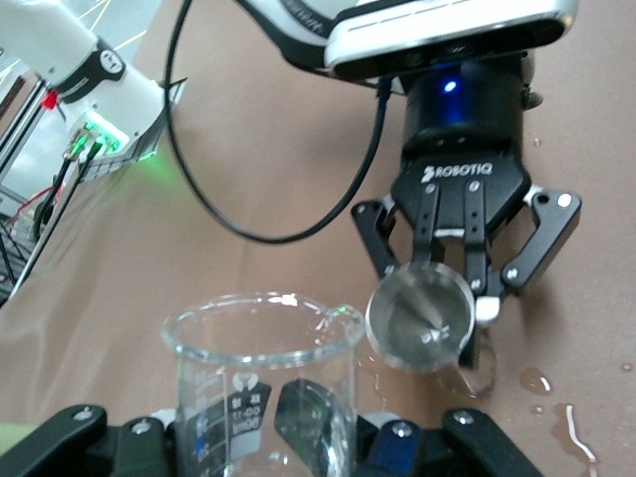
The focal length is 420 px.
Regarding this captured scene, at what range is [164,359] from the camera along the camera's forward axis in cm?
45.7

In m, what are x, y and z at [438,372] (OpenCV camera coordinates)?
(0.090, 0.100, 0.314)

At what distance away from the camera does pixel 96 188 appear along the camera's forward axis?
2.480 feet

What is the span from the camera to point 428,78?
25.1 cm

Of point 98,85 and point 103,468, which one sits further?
point 98,85

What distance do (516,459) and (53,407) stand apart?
0.572m

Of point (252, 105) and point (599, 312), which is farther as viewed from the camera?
point (252, 105)

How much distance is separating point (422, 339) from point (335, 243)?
0.704 feet

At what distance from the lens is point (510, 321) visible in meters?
0.308

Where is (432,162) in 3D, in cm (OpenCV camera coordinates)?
(7.0, -4.7, 25.8)

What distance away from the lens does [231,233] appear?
20.03 inches

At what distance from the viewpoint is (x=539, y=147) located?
1.207 feet

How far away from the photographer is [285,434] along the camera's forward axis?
108 mm

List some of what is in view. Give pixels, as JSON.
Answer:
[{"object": "glass", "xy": [260, 392]}]

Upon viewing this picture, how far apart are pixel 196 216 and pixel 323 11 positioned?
362mm

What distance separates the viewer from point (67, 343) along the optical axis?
1.832ft

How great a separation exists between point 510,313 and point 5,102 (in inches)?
69.34

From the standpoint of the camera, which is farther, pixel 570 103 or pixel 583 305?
pixel 570 103
